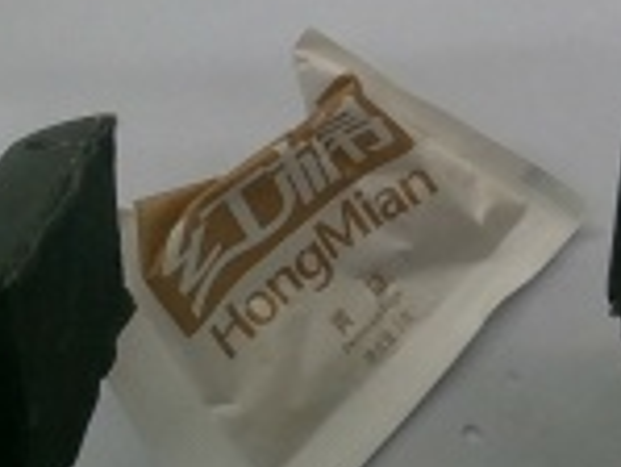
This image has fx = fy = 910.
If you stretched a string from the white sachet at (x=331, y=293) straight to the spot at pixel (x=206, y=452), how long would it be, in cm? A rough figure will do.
3 cm.

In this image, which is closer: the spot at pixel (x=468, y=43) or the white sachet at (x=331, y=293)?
The white sachet at (x=331, y=293).

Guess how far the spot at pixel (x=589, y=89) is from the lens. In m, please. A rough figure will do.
0.15 m.

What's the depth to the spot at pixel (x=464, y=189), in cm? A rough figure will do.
14 cm.

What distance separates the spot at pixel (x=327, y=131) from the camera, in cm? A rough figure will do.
12 cm.

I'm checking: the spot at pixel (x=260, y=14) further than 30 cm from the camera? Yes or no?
No.

